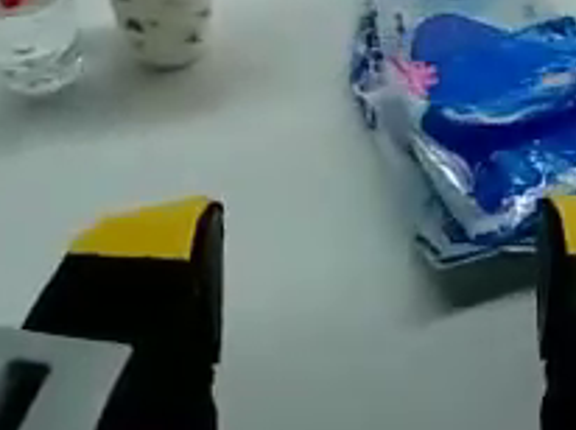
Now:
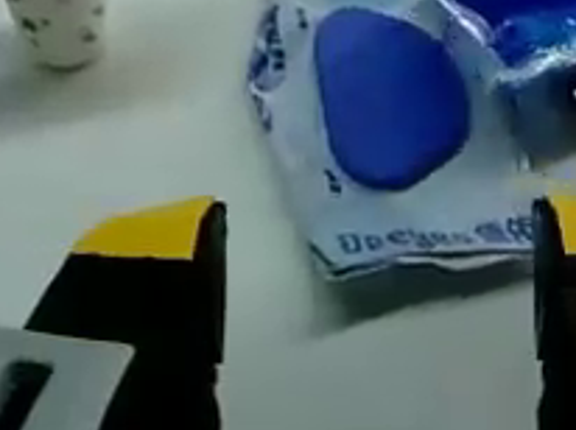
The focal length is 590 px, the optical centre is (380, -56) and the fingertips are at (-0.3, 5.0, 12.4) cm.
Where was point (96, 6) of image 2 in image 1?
[202, 9]
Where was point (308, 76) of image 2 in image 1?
[408, 79]
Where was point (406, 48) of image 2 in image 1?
[501, 54]
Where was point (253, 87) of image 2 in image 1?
[356, 89]
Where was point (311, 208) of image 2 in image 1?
[417, 202]
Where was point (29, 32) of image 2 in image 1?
[134, 32]
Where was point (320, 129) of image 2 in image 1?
[422, 129]
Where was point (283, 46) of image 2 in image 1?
[383, 49]
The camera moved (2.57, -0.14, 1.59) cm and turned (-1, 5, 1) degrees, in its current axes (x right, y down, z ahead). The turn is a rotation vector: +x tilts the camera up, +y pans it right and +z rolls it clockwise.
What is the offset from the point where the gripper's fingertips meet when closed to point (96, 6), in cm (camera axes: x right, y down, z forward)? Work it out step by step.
Match in image 1: (202, 9)
Lens distortion: too large to triangulate
Estimated depth ≈ 26.6 cm
Right of the camera ≈ -14.0 cm
Down from the camera ≈ 3.1 cm
From the fingertips = (right, down, depth) - fingertips = (-14.0, 3.1, 26.6) - (-0.3, 5.0, 12.4) = (-13.7, -1.9, 14.2) cm
Between the fingers? no
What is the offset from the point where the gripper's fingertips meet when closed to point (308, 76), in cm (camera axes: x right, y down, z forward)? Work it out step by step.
Match in image 1: (408, 79)
Lens distortion: small
With the camera's turn undone = (408, 79) rotated by (1, -5, -1) degrees = (359, 68)
Parallax in x = 359 - 308 = 51 px
Pixels from centre = 359 - 380 = -21 px
Depth = (focal length · move right - pixels from centre · move ahead) / parallax = (590 · 2.57 - (-21) · 1.59) / 51 = (1516.3 - (-33.39)) / 51 = 1549.69 / 51 = 30.4 cm
Right of the camera ≈ -3.8 cm
Down from the camera ≈ 7.0 cm
From the fingertips = (right, down, depth) - fingertips = (-3.8, 7.0, 30.4) - (-0.3, 5.0, 12.4) = (-3.5, 2.0, 18.0) cm
Between the fingers? no
